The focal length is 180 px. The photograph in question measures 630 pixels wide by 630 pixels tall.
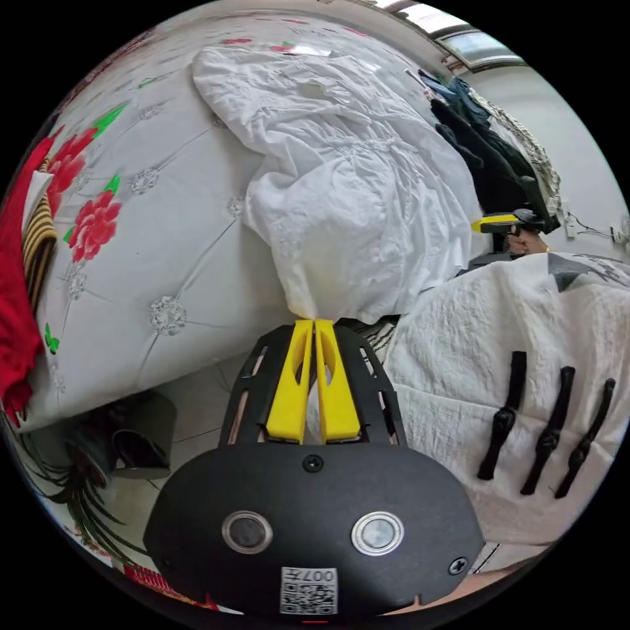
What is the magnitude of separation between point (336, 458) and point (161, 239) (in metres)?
0.194

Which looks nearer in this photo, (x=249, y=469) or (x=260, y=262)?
(x=249, y=469)

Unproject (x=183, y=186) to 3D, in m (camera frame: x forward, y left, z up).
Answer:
(0.119, 0.126, 0.127)

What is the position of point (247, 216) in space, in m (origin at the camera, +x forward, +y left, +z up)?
(0.136, 0.059, 0.088)

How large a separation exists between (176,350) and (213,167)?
0.585 ft

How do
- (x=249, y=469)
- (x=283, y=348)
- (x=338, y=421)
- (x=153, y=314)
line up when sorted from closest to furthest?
(x=249, y=469) < (x=338, y=421) < (x=283, y=348) < (x=153, y=314)

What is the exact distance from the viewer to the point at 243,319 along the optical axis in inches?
6.34

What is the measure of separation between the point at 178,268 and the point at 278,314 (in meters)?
0.103

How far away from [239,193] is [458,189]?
0.512m

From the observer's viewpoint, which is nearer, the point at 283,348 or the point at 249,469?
the point at 249,469

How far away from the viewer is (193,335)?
13.9cm

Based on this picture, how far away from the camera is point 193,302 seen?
0.135 m

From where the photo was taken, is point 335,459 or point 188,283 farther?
point 188,283

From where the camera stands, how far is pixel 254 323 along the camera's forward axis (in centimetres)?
16.9

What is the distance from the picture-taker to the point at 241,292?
6.03 inches

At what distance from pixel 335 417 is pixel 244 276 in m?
0.135

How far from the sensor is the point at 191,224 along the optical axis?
12.8 cm

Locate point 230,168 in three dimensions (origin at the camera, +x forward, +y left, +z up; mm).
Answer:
(135, 86, 150)

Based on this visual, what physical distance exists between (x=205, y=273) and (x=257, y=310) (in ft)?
0.186

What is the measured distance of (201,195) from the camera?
128 mm

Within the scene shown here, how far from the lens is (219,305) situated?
14.6cm

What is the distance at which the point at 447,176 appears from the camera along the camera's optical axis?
289 mm

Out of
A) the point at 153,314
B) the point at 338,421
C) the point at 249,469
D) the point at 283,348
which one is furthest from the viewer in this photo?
the point at 153,314
